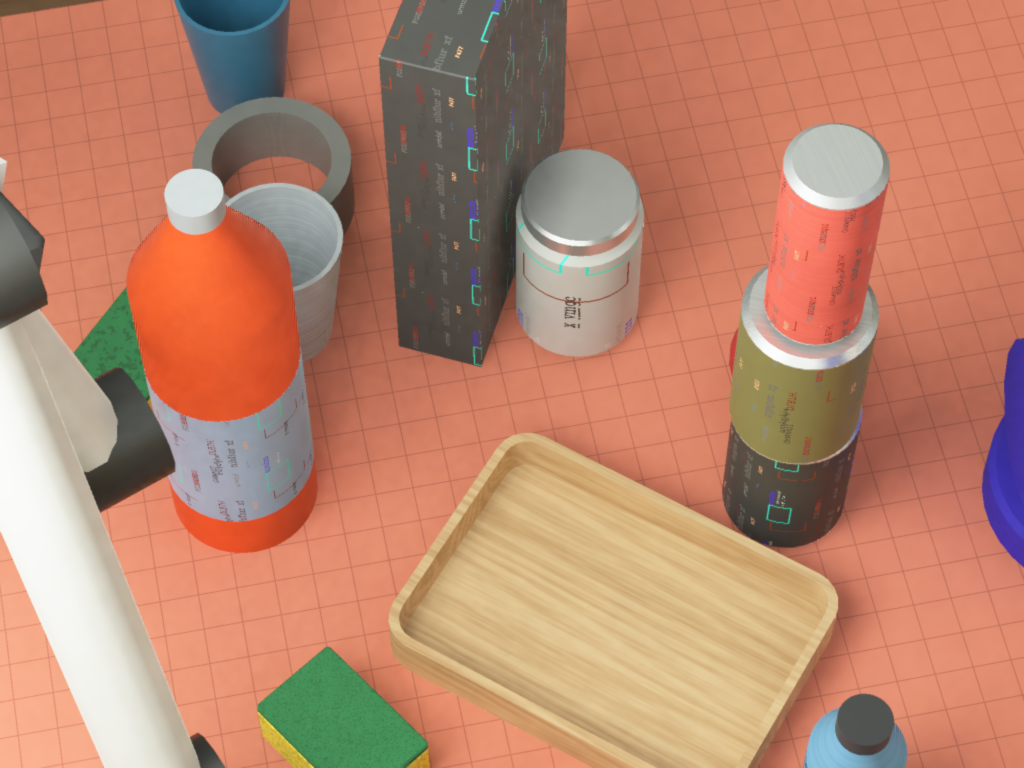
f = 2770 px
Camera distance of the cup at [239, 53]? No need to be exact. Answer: It's 175 centimetres away.
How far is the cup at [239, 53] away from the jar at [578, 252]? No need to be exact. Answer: Around 28 centimetres.
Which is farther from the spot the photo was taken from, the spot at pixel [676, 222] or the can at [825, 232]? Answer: The farther one is the spot at pixel [676, 222].
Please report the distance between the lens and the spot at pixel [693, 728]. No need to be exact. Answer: Approximately 160 centimetres.
